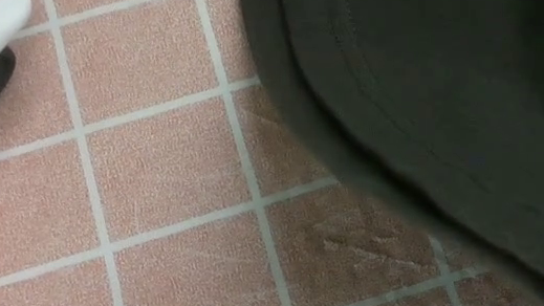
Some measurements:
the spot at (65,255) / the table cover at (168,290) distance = 3.4 cm
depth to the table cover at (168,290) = 28.4 cm
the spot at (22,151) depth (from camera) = 30.3 cm
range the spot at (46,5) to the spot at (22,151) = 5.0 cm
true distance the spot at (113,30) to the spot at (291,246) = 9.3 cm
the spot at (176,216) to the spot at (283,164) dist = 3.6 cm
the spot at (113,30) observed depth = 31.2 cm
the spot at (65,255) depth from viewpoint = 29.1 cm
